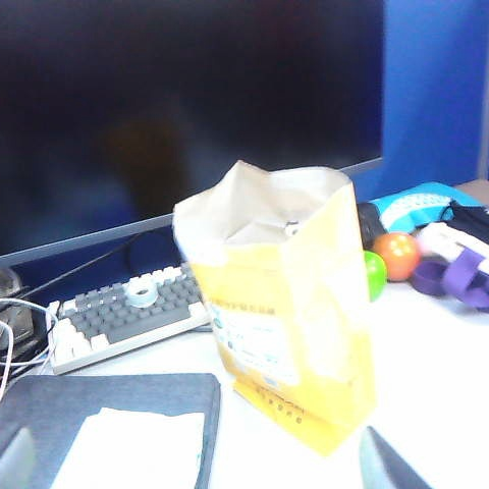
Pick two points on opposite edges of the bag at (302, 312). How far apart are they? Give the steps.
Physical size ≈ 30.4 cm
Edges: (245, 163), (350, 435)
Apparent size = √((350 − 245)² + (435 − 163)²) = 292 px
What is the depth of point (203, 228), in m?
0.447
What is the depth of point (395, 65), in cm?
85.1
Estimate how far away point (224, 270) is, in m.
0.372
